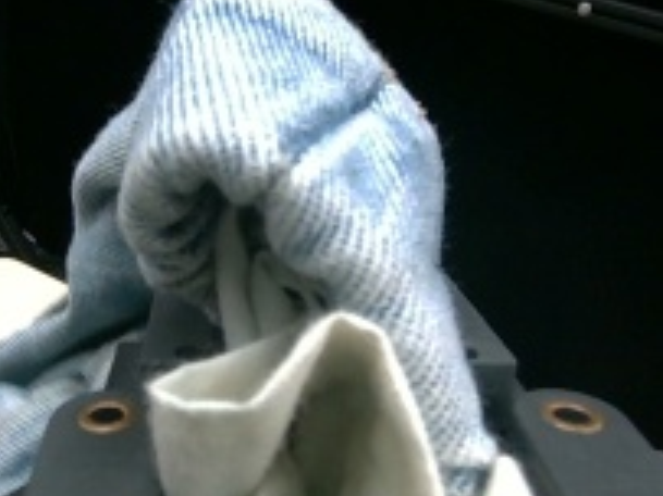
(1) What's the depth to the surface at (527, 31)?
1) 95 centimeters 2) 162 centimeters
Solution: 1
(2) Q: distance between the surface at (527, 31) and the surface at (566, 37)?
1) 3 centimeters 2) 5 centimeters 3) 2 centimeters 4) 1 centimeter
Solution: 2
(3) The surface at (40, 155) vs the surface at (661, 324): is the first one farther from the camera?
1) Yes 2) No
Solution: 1
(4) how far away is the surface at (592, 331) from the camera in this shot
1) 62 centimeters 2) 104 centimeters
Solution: 2
